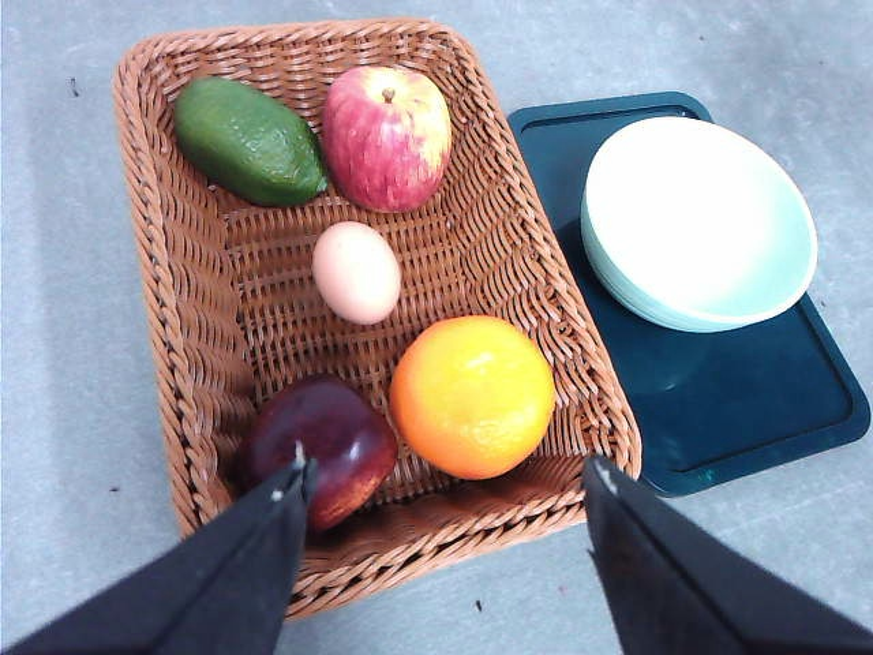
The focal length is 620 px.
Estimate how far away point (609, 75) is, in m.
0.473
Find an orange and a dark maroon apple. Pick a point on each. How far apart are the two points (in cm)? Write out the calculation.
Orange: at (471, 382), depth: about 27.4 cm
Dark maroon apple: at (319, 412), depth: about 25.7 cm
Gap across the image: about 6.4 cm
Depth gap = 27.4 - 25.7 = 1.7 cm
Total distance = sqrt(gap across the image^2 + depth gap^2) = sqrt(6.4^2 + 1.7^2) = 6.6 cm
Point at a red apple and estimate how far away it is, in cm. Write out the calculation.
Location: (386, 135)
Edges: (386, 67), (386, 210)
Size in the image = 210 - 67 = 143 px
Actual size: about 7.6 cm
Depth = focal length * actual size / size in the image = 620 * 7.6 / 143 = 33.0 cm
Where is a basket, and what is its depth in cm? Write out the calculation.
Location: (240, 324)
Edges: (154, 353), (545, 218)
Size in the image = sqrt((545 - 154)^2 + (353 - 218)^2) = 414 px
Actual size: about 20.0 cm
Depth = focal length * actual size / size in the image = 620 * 20.0 / 414 = 30.0 cm
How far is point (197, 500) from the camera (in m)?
0.240
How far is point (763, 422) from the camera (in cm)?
37.3
